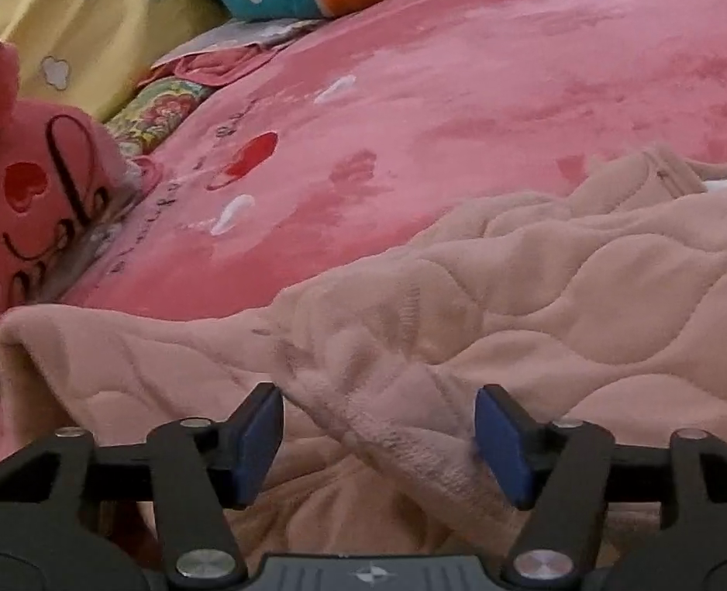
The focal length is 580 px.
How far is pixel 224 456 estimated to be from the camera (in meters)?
0.093

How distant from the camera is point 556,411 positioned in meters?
0.124

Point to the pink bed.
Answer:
(604, 39)

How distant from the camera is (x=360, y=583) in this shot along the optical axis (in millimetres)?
58

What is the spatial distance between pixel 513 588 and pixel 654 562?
1.7cm

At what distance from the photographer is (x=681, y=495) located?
0.067 metres

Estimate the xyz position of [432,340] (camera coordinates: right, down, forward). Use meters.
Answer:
(0.018, 0.012, 0.150)

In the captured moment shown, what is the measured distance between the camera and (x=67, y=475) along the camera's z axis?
0.076m

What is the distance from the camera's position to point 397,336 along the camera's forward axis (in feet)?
0.499

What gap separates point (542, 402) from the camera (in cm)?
12.6

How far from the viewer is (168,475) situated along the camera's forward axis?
0.268 feet

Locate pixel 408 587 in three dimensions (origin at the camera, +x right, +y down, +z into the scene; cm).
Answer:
(0.4, 3.2, 5.7)
